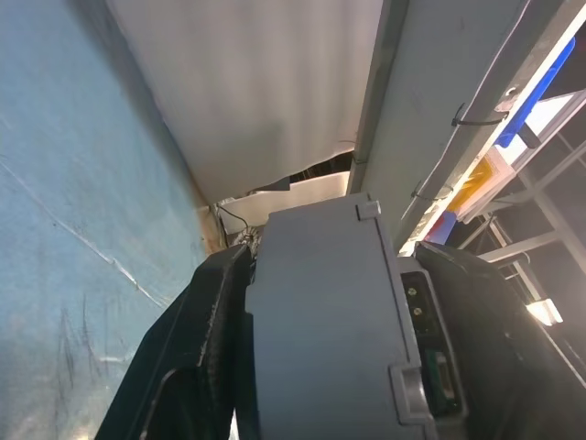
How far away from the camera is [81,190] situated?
0.844 feet

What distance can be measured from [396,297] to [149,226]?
37.0 centimetres

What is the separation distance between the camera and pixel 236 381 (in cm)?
7.0

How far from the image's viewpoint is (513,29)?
277 millimetres

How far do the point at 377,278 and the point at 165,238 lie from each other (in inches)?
16.20

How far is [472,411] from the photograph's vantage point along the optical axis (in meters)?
0.061

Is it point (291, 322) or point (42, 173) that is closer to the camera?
point (291, 322)

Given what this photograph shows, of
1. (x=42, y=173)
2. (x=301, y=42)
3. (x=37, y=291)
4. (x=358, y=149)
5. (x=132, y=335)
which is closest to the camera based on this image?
(x=37, y=291)

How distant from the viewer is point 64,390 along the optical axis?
0.543 ft

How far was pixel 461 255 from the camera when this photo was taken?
0.078 meters

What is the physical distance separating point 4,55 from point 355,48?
0.616 metres

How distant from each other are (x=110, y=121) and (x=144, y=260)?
0.157m

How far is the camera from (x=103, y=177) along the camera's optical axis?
1.002 feet

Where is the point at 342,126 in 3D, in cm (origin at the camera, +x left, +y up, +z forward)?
(-11.5, 22.8, 85.3)

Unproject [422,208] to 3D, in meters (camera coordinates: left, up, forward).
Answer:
(-0.202, 0.023, 0.566)

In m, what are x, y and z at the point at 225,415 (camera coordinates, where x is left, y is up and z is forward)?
(0.012, -0.035, 0.065)

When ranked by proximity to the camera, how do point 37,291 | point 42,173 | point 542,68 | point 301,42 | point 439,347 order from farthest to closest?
point 301,42 > point 542,68 > point 42,173 > point 37,291 > point 439,347

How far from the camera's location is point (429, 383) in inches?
2.52

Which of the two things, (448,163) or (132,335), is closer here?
(132,335)

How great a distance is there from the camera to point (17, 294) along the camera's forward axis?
15.7cm

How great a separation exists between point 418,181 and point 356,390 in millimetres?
503

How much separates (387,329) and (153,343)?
0.137 ft

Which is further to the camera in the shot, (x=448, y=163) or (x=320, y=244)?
(x=448, y=163)
